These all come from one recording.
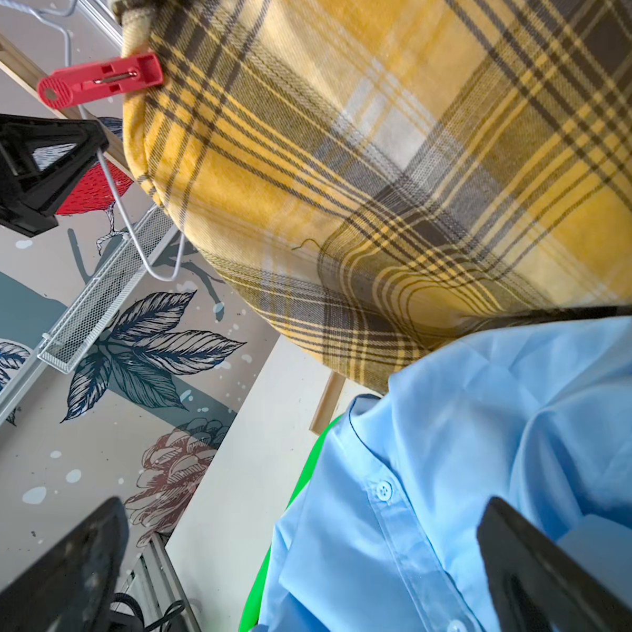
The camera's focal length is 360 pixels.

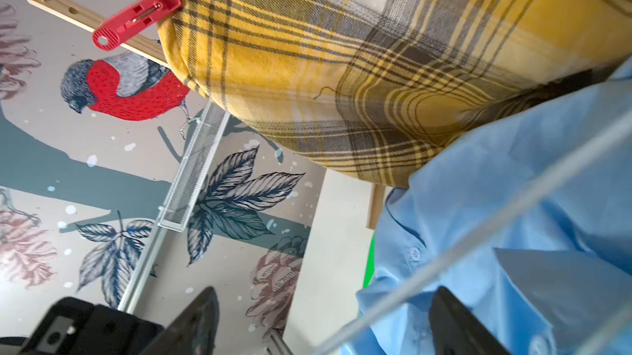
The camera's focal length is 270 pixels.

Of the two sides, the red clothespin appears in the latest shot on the left.
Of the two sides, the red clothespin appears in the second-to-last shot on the left.
